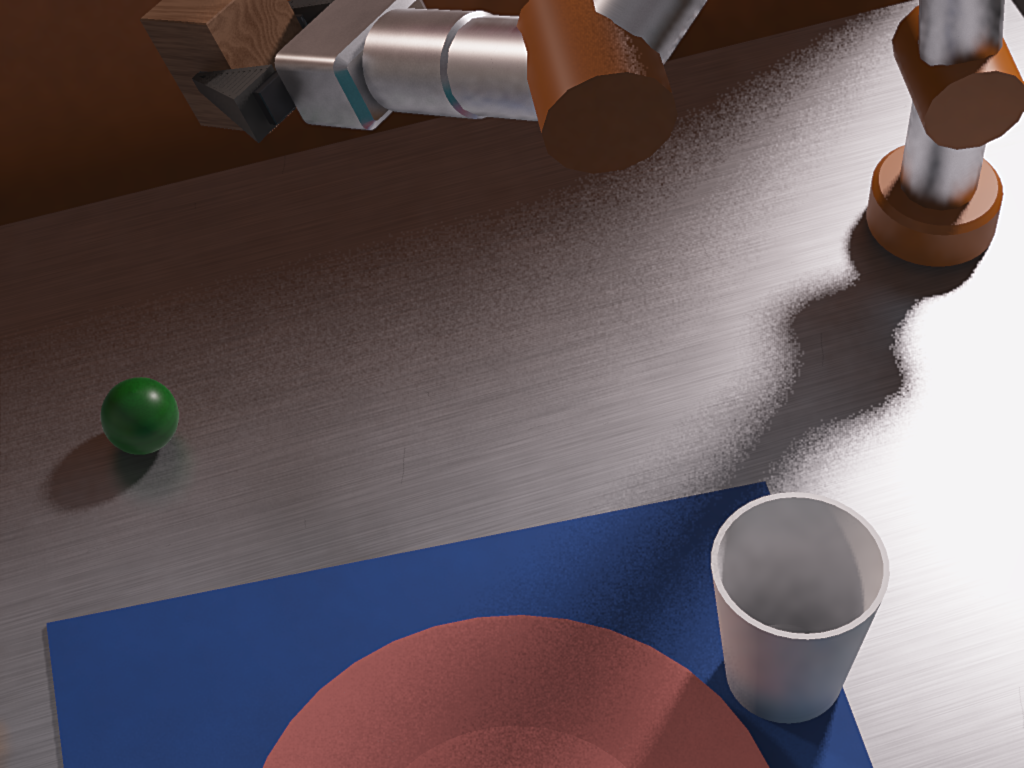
| direct distance pixel (x=518, y=696)–the cup at pixel (x=795, y=589) (meters) | 0.15 |
| camera-to-cup at pixel (x=795, y=589) distance (meters) | 1.16 |
| the ball at pixel (x=139, y=415) or pixel (x=292, y=125) in front | ball at pixel (x=139, y=415) |
| 3D dist pixel (x=640, y=154) to the ball at pixel (x=139, y=415) (meters) | 0.38 |
| depth of pixel (x=640, y=154) (meters) | 0.99 |
| est. distance pixel (x=292, y=125) to pixel (x=70, y=135) (meters) | 0.14 |
| measured depth of pixel (x=518, y=722) (meters) | 1.15 |
